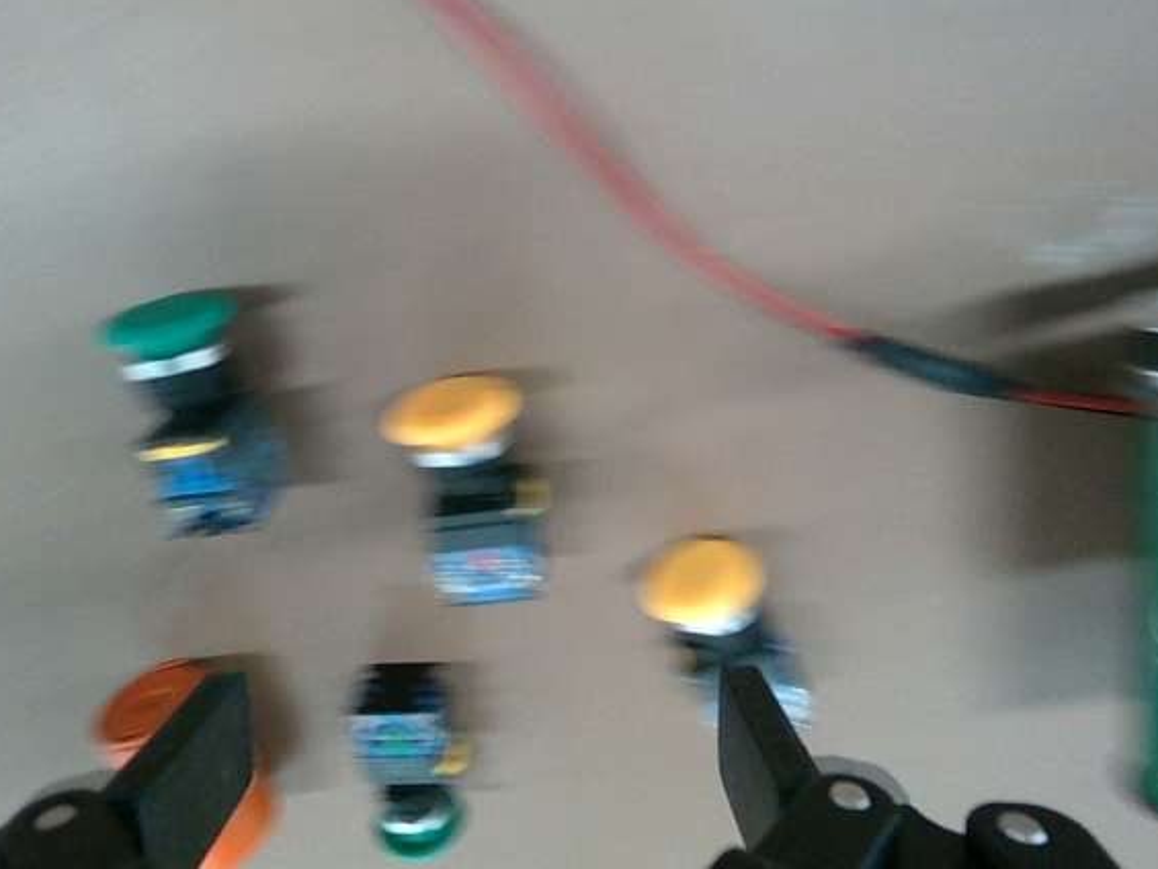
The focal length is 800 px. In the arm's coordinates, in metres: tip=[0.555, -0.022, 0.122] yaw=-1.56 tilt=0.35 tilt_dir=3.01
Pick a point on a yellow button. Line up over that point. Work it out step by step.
Yellow button: at (453, 412)
Going straight down, the gripper lands at: (527, 407)
Offset right in the picture ≈ -0.023 m
Offset up in the picture ≈ 0.010 m
Picture right, in the arm's axes = (cos(yaw), sin(yaw)) = (cos(-1.56), sin(-1.56)) = (0.011, -1.000)
Picture up, in the arm's axes = (-sin(yaw), cos(yaw)) = (1.000, 0.011)
Move = offset right × picture right + offset up × picture up = -0.023 × (0.011, -1.000) + 0.010 × (1.000, 0.011) = (0.010, 0.023) m
New position = tip + move = (0.555, -0.022) + (0.010, 0.023) = (0.565, 0.001) m
Length of the move = √(0.010² + 0.023²) = 0.025 m
Lined up already (within 0.02 m)? 0.025 ≥ 0.02, so no
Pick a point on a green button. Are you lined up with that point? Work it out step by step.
Green button: at (179, 324)
Going straight down, the gripper lands at: (527, 407)
Offset right in the picture ≈ -0.108 m
Offset up in the picture ≈ 0.041 m
Picture right, in the arm's axes = (cos(yaw), sin(yaw)) = (cos(-1.56), sin(-1.56)) = (0.011, -1.000)
Picture up, in the arm's axes = (-sin(yaw), cos(yaw)) = (1.000, 0.011)
Move = offset right × picture right + offset up × picture up = -0.108 × (0.011, -1.000) + 0.041 × (1.000, 0.011) = (0.040, 0.108) m
New position = tip + move = (0.555, -0.022) + (0.040, 0.108) = (0.595, 0.086) m
Length of the move = √(0.040² + 0.108²) = 0.115 m
Lined up (within 0.02 m)? 0.115 ≥ 0.02, so no
